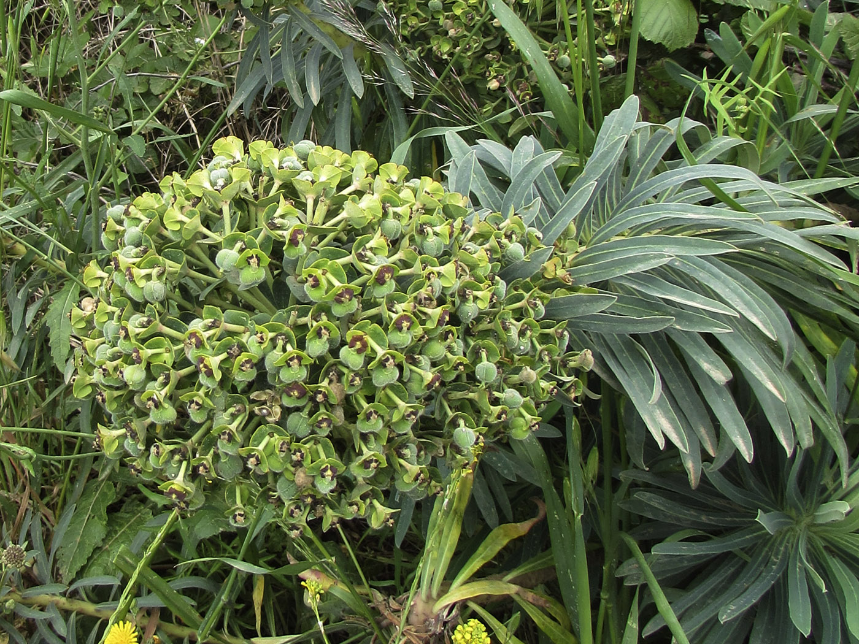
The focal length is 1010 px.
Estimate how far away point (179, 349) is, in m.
0.322
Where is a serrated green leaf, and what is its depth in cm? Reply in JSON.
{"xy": [85, 527], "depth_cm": 48.2}
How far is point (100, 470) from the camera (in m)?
0.495
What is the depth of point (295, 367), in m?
0.314
